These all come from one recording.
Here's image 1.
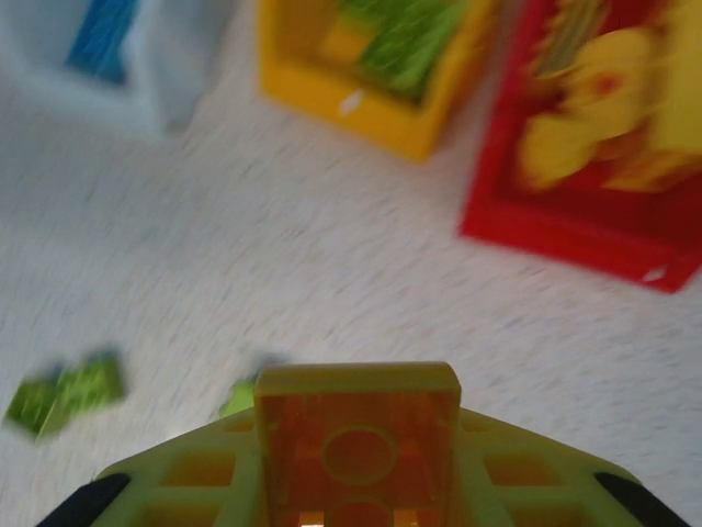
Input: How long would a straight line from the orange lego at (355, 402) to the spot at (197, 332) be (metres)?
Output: 0.257m
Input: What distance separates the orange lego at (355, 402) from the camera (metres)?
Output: 0.065m
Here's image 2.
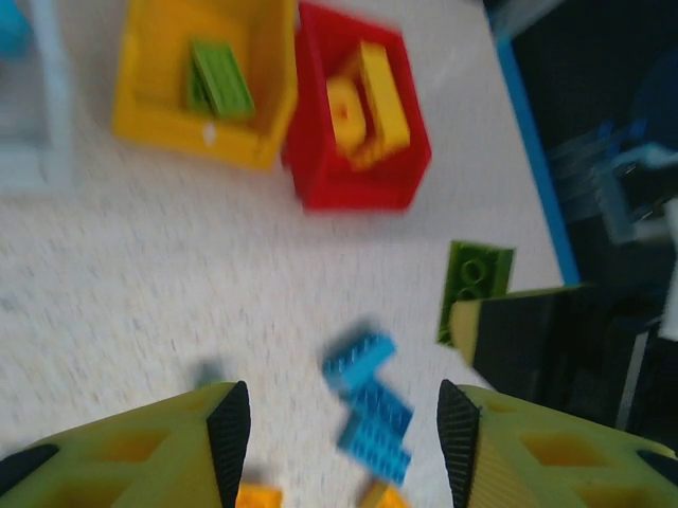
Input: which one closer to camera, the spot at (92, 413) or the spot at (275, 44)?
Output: the spot at (92, 413)
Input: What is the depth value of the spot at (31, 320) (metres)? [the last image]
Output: 0.257m
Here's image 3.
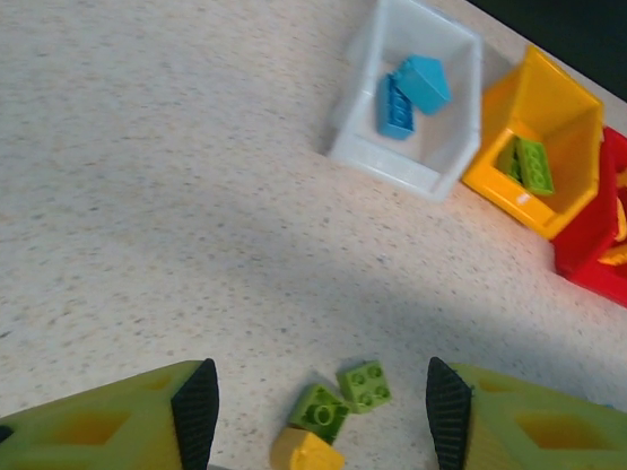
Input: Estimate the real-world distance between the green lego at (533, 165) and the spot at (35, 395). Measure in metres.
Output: 0.497m
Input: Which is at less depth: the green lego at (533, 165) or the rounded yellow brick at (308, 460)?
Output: the rounded yellow brick
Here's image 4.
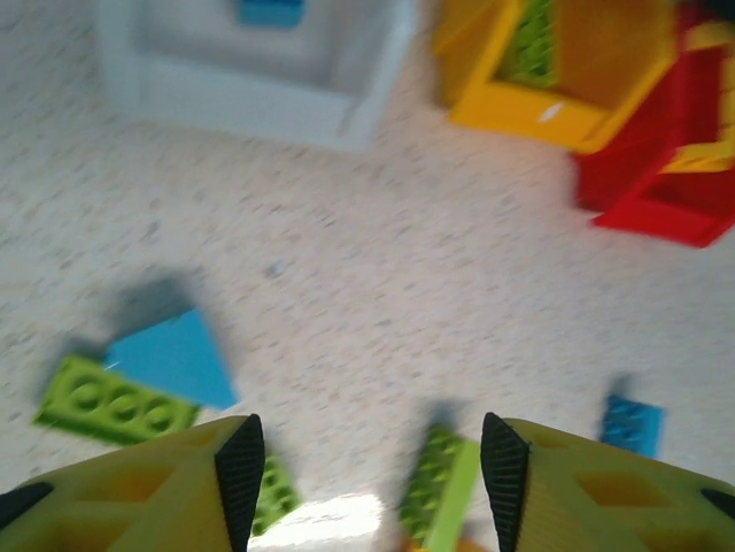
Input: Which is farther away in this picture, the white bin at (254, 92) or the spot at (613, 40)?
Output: the spot at (613, 40)
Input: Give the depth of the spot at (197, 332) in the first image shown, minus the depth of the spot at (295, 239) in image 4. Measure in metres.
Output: 0.049m
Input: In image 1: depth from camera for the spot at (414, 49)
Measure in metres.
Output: 0.261m
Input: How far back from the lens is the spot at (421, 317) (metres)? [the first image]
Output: 0.273m
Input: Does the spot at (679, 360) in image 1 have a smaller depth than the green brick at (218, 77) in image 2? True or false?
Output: true
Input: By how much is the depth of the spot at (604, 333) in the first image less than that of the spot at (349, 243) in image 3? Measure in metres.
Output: 0.141m
